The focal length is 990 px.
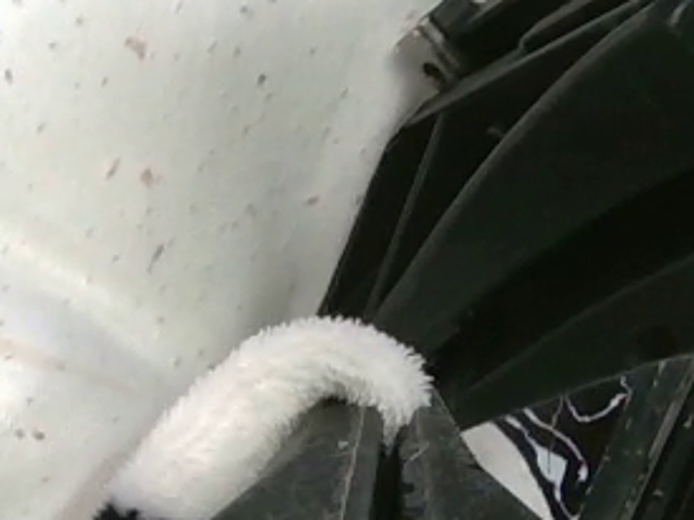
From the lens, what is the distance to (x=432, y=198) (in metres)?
0.195

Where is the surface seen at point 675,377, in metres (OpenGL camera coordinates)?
(0.168, -0.060, -0.497)

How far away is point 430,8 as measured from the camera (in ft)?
0.753

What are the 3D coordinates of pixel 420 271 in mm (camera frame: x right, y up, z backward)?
(13, -2, -173)

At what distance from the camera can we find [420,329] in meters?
0.175

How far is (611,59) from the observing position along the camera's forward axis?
0.449 feet

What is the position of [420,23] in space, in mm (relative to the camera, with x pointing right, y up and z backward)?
(16, 51, -217)

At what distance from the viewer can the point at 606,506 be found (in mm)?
444

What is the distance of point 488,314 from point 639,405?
324 millimetres

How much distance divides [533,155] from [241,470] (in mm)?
69

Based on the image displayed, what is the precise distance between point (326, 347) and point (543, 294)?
5.9 cm

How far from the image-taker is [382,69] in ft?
0.745

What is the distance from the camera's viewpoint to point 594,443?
1.473ft

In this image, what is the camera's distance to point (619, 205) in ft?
0.536

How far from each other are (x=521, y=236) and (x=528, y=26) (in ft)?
0.170

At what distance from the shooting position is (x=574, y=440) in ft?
1.452

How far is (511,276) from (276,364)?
60mm

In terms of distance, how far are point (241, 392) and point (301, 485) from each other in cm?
2.7
